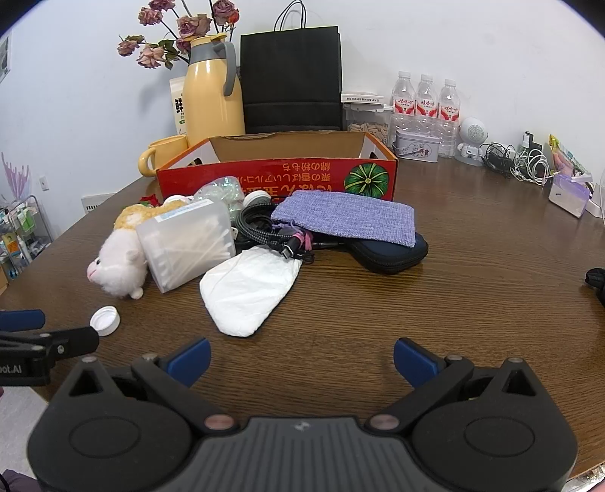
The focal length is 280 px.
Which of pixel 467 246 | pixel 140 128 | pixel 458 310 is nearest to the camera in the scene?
pixel 458 310

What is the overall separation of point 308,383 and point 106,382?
12.9 centimetres

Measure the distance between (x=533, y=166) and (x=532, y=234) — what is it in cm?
41.8

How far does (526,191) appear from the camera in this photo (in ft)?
1.597

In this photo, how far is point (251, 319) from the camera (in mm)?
202

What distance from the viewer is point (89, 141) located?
2.795 feet

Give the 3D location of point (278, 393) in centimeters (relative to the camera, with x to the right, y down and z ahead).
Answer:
(-1.5, 7.5, 16.5)

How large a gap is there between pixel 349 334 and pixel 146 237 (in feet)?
0.603

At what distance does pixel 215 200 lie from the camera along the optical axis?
0.246 m

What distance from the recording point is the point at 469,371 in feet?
0.246

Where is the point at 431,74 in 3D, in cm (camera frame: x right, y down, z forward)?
(34.6, -53.1, 55.6)

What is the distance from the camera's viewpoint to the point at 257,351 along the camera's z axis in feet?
0.628

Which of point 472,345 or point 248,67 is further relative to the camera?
point 248,67

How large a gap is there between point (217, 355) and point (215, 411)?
0.446ft

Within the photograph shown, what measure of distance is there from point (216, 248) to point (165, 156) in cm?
43.9

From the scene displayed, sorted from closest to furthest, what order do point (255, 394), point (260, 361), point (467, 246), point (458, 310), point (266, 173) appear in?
point (255, 394), point (260, 361), point (458, 310), point (467, 246), point (266, 173)

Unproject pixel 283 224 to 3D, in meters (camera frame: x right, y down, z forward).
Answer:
(-0.019, -0.048, 0.275)

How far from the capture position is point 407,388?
0.162 m

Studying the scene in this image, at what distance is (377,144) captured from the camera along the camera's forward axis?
415 millimetres

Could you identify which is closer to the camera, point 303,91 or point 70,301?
point 70,301

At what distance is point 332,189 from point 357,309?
18.7cm

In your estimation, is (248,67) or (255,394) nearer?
(255,394)

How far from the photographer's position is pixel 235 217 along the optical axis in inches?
11.93
